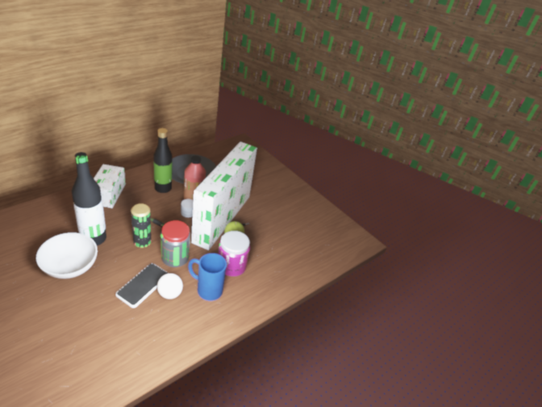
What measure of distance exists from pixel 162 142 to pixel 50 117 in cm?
44.5

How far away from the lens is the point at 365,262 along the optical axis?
4.691 ft

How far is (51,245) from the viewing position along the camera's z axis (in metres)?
1.216

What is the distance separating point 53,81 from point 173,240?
719 millimetres

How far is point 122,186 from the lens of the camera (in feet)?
4.844

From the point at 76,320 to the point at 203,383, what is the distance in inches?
36.63

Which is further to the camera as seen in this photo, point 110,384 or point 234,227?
point 234,227

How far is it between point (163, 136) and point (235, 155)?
237 millimetres

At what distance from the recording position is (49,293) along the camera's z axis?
113.3 cm

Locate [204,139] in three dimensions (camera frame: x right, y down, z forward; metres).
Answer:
(-0.310, -0.298, 2.047)

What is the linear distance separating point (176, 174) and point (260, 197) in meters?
0.318

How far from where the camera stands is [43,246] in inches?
46.87

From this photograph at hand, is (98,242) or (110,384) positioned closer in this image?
(110,384)

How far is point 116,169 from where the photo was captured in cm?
145.0

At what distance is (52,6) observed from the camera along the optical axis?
1294mm

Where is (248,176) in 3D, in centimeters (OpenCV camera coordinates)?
(-7.4, -8.9, 145.7)

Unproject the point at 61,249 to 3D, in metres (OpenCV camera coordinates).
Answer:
(-0.601, 0.131, 1.234)

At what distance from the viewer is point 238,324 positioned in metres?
1.159

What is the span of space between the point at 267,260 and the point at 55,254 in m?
0.614

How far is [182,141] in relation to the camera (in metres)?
1.965
